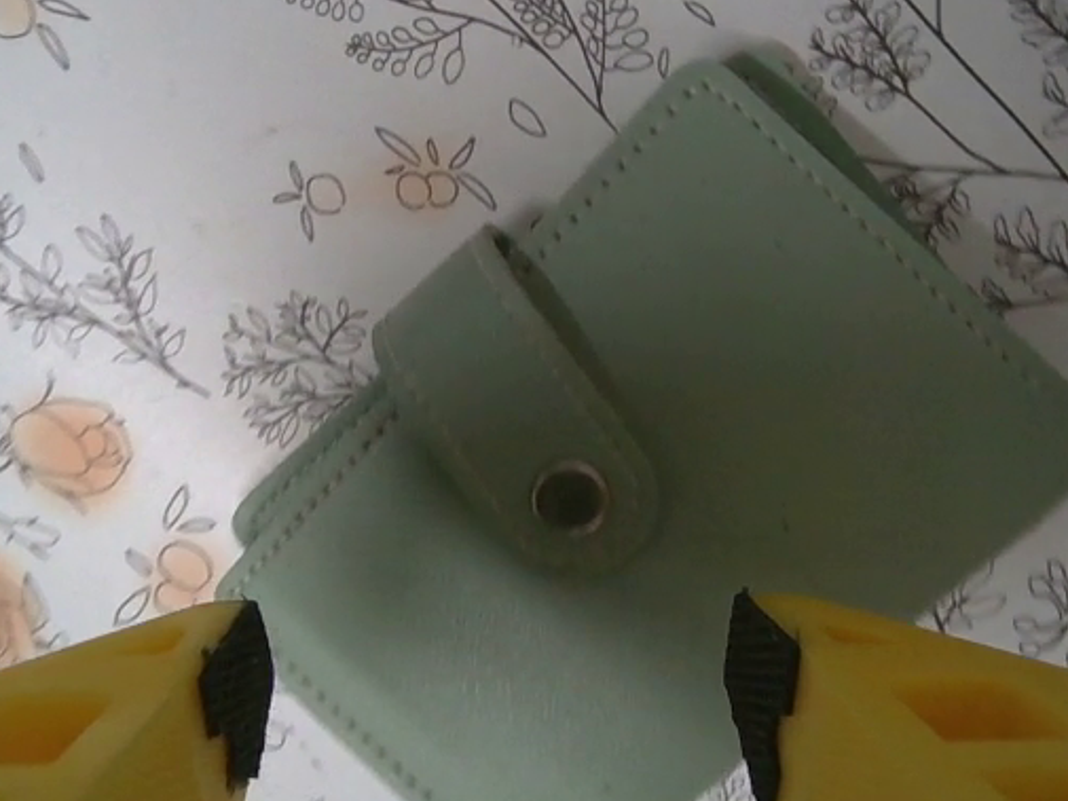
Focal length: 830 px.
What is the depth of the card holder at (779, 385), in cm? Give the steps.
Physical size ~ 10.5 cm
Opposite edges: (328, 724), (920, 246)
Apparent size = sqrt((920 - 328)**2 + (724 - 246)**2) = 761 px
Distance from the camera = focal length * physical size / apparent size = 830 * 10.5 / 761 = 11.5 cm
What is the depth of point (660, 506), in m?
0.109
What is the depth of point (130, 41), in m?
0.116
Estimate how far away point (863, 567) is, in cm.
10.8
